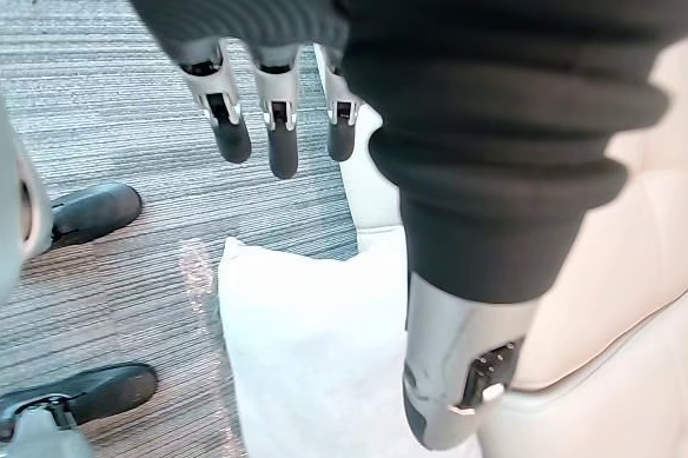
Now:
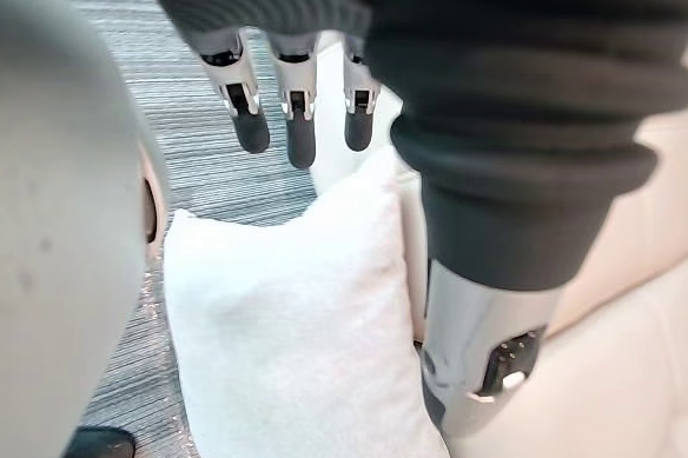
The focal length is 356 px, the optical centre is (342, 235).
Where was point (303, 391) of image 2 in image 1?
[367, 421]
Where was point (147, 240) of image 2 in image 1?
moved
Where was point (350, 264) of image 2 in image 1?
hidden
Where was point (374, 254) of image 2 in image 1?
hidden
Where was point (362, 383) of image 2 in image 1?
hidden
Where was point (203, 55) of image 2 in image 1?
on the gripper
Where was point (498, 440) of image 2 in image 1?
out of view
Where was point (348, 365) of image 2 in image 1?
hidden
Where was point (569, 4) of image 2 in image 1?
on the gripper
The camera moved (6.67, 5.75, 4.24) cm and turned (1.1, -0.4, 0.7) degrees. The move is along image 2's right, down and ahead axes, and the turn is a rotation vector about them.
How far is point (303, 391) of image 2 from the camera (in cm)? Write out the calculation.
Match in image 1: (367, 421)
Lens distortion: small
With the camera's turn undone = (367, 421) rotated by (-1.1, 0.4, -0.7) degrees = (372, 430)
Parallax in x = 372 − 303 = 69 px
Pixels from centre = 372 − 342 = 30 px
Depth = (focal length × move right − pixels from centre × move ahead) / parallax = (356 × 6.67 − 30 × 4.24) / 69 = (2374.52 − 127.2) / 69 = 2247.32 / 69 = 32.6 cm
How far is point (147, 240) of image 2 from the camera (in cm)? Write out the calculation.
Match in image 1: it moved, so can't triangulate
Depth ≈ 15.0 cm
